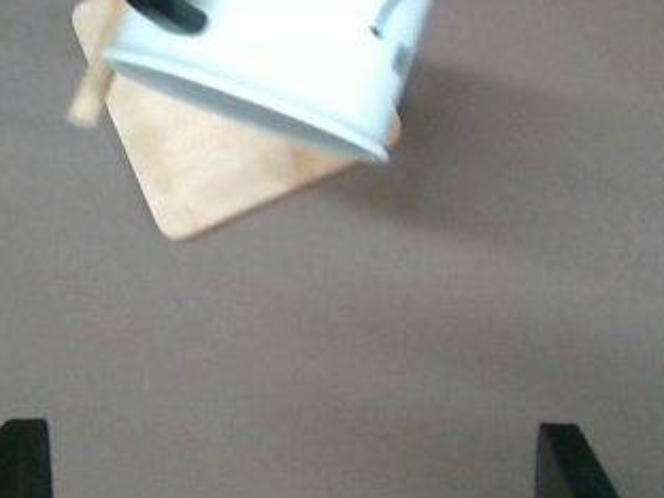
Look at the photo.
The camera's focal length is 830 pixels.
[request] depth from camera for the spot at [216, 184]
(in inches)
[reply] 19.9 inches from the camera.
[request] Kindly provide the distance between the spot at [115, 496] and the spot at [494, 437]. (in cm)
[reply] 23.1 centimetres or so.
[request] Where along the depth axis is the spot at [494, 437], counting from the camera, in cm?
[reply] 50.8 centimetres from the camera.
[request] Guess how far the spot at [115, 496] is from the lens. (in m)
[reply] About 0.517 metres.
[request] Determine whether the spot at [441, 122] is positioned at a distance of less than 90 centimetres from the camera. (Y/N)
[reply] Y
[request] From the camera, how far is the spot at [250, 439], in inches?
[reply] Its depth is about 20.2 inches.
